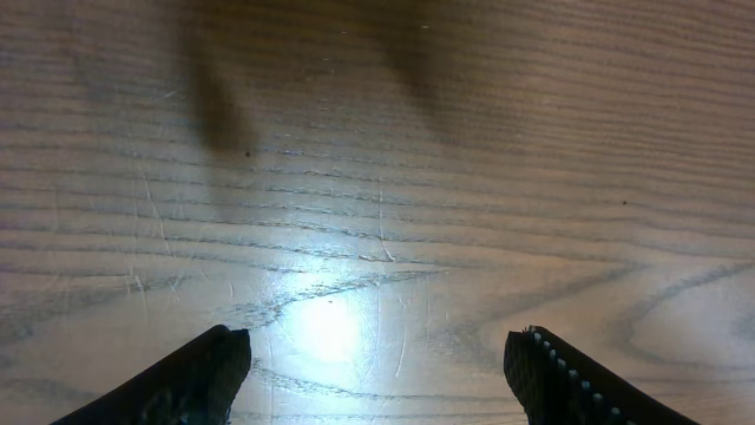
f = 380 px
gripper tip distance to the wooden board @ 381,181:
7 centimeters.
